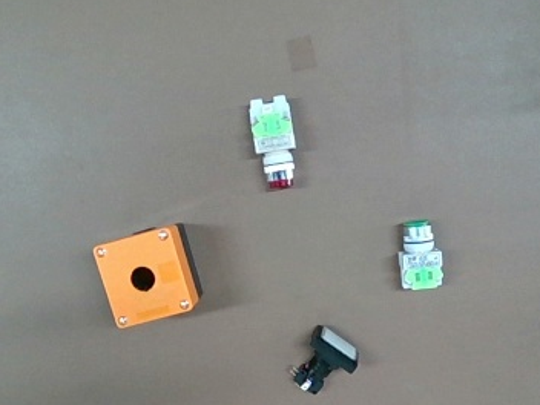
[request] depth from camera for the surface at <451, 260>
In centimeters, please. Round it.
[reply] Somewhere near 57 centimetres.
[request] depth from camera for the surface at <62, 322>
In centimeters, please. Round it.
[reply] Somewhere near 59 centimetres.
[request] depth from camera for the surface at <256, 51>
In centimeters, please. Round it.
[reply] Somewhere near 58 centimetres.
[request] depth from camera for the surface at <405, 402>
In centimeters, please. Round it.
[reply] Somewhere near 58 centimetres.
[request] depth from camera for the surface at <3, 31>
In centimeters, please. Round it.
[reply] Somewhere near 58 centimetres.
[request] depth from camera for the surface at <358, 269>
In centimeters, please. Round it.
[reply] Somewhere near 58 centimetres.
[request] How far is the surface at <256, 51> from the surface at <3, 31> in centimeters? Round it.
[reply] About 24 centimetres, straight-line.
